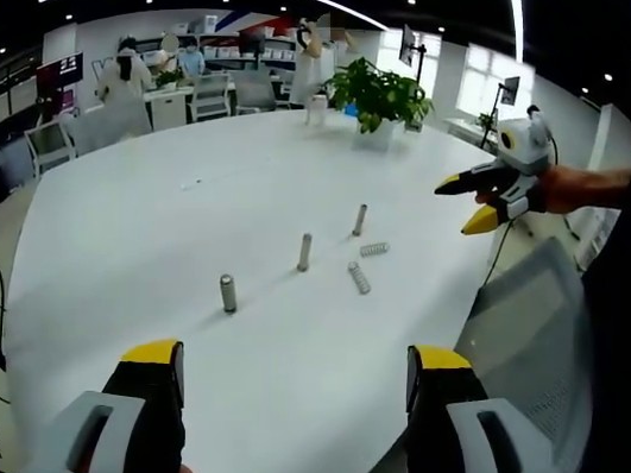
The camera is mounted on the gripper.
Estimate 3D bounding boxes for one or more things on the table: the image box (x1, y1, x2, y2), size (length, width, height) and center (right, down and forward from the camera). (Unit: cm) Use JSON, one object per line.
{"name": "metal cylinder", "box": [220, 275, 238, 314], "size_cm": [1.4, 0.9, 5.6], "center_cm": [-9.6, 6.9, 26.7]}

